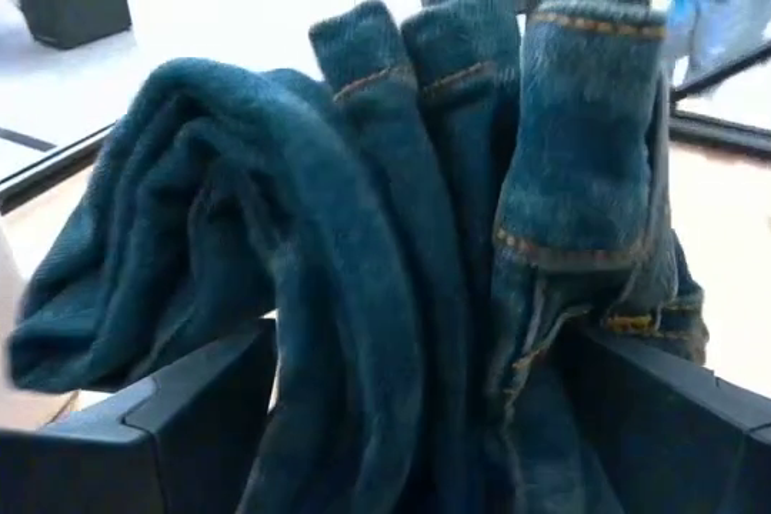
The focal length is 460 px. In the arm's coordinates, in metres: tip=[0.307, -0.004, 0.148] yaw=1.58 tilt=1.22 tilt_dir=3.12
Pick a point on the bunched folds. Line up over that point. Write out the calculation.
Bunched folds: pixel (391, 243)
Spot straight below the gripper: (424, 341)
Gap right in the image ≈ -0.011 m
Gap up in the image ≈ -0.004 m
Image right, in the arm's axes = (cos(yaw), sin(yaw)) = (cos(1.58), sin(1.58)) = (-0.009, 1.000)
Image up, in the arm's axes = (-sin(yaw), cos(yaw)) = (-1.000, -0.009)
Move = gap right · image right + gap up · image up = -0.011 · (-0.009, 1.000) + (-0.004) · (-1.000, -0.009) = (0.004, -0.011) m
Goal = tip + move = (0.307, -0.004) + (0.004, -0.011) = (0.311, -0.015) m
Distance to move = √(0.004² + (-0.011)²) = 0.012 m
Lined up already (within 0.02 m)? 0.012 < 0.02, so yes
